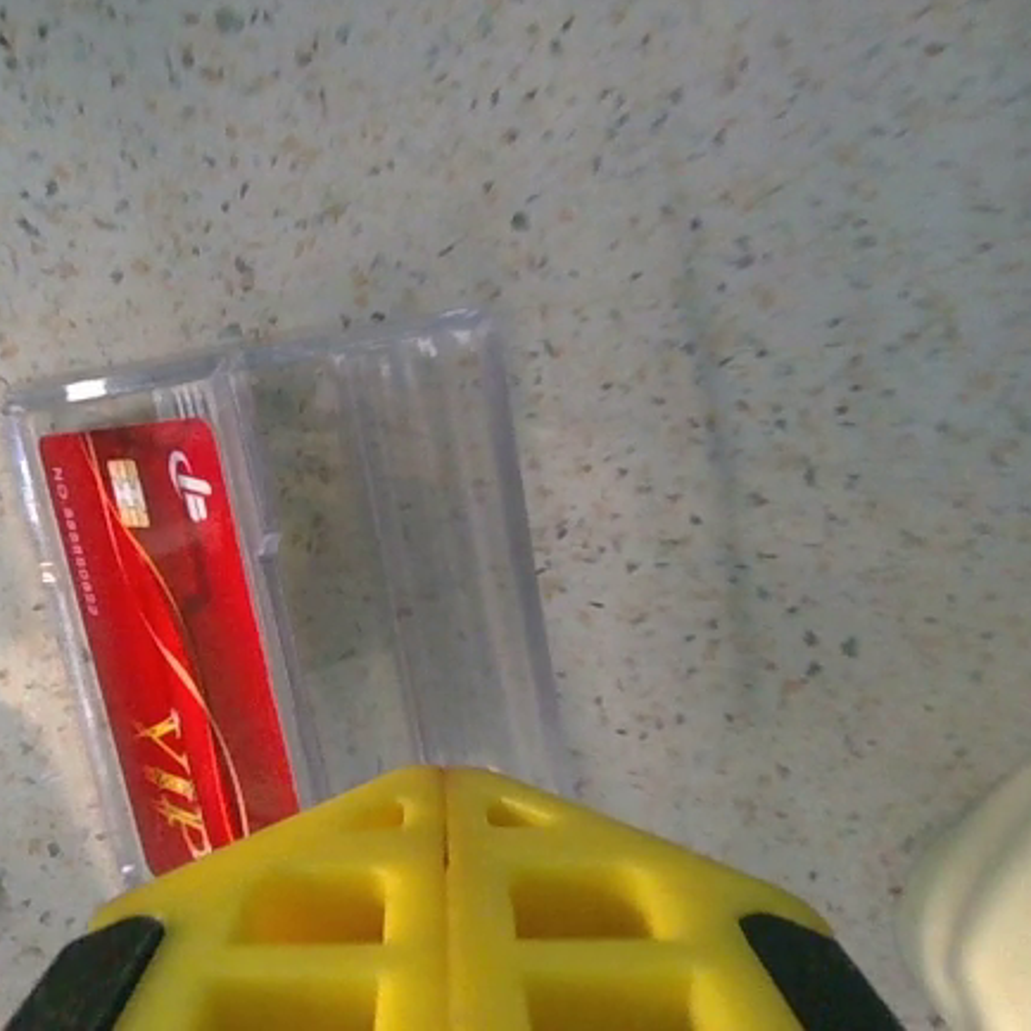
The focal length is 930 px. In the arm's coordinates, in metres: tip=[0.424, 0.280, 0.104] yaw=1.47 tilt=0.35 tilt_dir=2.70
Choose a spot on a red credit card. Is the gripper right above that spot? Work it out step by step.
Red credit card: pixel (136, 490)
Spot straight below the gripper: (389, 591)
Error right in the image ≈ -0.040 m
Error up in the image ≈ 0.025 m
Image right, in the arm's axes = (cos(yaw), sin(yaw)) = (cos(1.47), sin(1.47)) = (0.101, 0.995)
Image up, in the arm's axes = (-sin(yaw), cos(yaw)) = (-0.995, 0.101)
Move = error right · image right + error up · image up = -0.040 · (0.101, 0.995) + 0.025 · (-0.995, 0.101) = (-0.029, -0.037) m
Goal = tip + move = (0.424, 0.280) + (-0.029, -0.037) = (0.395, 0.243) m
Length of the move = √((-0.029)² + (-0.037)²) = 0.047 m
Lined up (within 0.02 m)? 0.047 ≥ 0.02, so no
